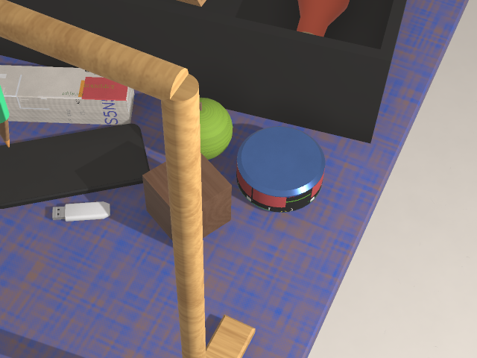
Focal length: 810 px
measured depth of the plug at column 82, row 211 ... 76.7 cm
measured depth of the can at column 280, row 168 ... 76.7 cm
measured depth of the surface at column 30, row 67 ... 83.0 cm
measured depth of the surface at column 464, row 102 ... 168.0 cm
